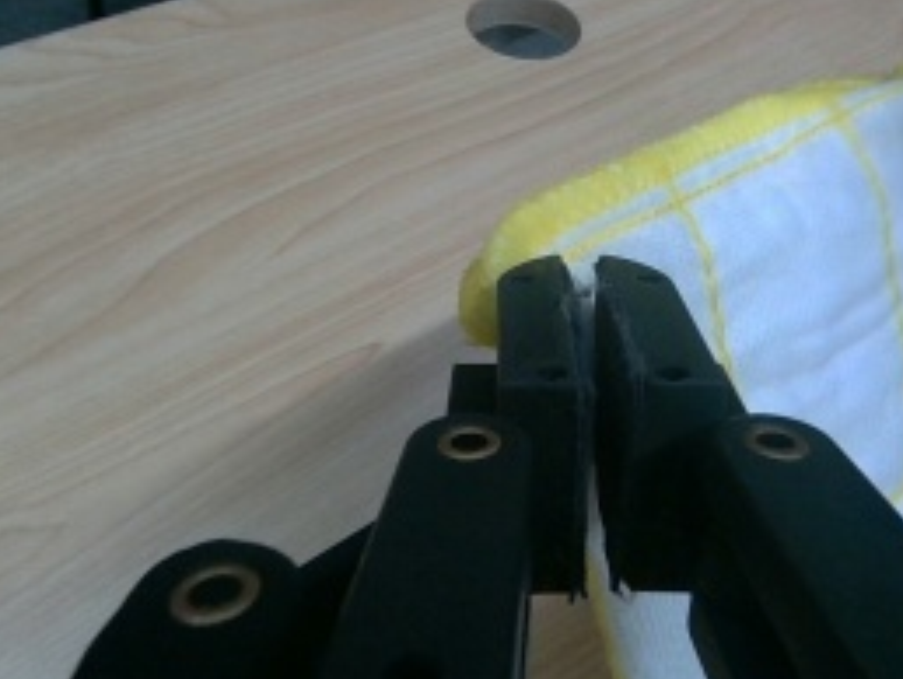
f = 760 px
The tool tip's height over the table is four inches.
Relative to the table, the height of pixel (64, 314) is zero inches.
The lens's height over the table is eight inches.
